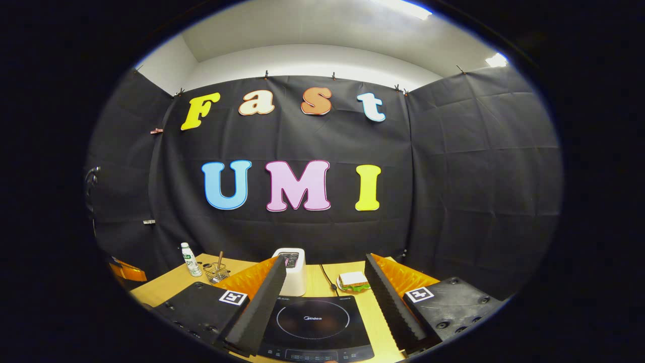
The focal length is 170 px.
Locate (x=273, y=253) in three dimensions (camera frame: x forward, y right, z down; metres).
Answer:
(0.905, -0.313, 0.481)

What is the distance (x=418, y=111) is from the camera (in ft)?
3.31

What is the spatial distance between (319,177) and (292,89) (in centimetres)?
73.1

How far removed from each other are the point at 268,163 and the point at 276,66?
0.93m

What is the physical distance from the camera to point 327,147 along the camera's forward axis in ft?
3.19

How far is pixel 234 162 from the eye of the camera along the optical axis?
2.884ft

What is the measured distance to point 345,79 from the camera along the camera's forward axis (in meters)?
1.02

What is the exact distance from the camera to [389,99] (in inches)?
42.56

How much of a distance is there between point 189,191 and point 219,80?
97.1 cm

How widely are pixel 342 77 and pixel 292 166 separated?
932 millimetres

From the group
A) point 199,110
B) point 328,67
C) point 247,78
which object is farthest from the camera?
point 328,67

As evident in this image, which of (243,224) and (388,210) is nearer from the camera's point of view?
(243,224)

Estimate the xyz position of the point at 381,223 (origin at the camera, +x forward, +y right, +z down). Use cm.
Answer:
(102.1, 39.1, 29.1)

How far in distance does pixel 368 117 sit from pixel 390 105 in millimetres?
286

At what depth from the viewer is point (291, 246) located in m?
0.93

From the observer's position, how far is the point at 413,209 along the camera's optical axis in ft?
3.45

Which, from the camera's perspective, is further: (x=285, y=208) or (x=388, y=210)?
(x=388, y=210)

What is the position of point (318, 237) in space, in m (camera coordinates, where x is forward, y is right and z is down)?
(0.951, -0.029, 0.362)

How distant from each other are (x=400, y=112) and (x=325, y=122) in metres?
0.66

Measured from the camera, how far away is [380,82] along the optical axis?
1.10 metres

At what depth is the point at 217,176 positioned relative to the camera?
85.2 cm

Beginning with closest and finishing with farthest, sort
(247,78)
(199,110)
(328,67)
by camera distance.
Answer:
(199,110) → (247,78) → (328,67)
